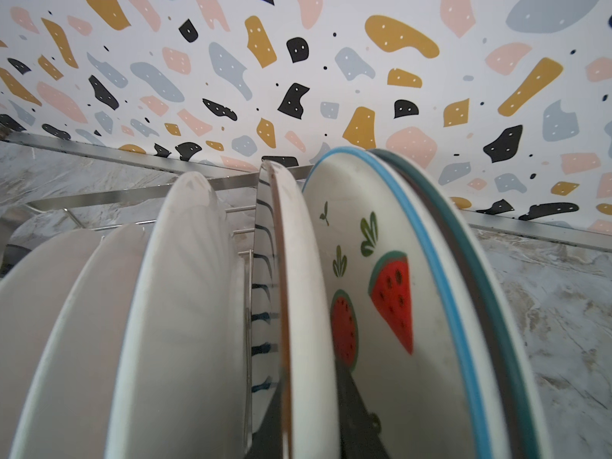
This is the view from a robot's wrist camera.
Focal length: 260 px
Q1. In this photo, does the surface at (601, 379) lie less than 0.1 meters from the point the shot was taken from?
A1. Nope

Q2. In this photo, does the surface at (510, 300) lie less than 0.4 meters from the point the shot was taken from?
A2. Yep

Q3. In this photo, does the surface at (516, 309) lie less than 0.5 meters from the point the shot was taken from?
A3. Yep

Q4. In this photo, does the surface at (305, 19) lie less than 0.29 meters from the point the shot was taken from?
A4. Yep

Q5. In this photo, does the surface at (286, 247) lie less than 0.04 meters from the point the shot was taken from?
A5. Nope

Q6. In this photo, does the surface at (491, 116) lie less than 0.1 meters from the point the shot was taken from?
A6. Nope

